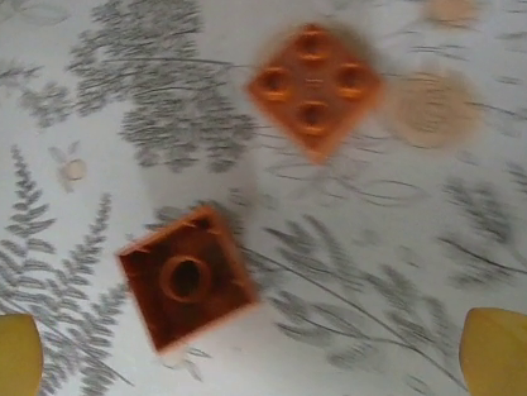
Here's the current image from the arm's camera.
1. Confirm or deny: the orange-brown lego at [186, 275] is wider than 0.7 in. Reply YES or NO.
YES
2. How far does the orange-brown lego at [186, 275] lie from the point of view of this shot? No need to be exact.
14 cm
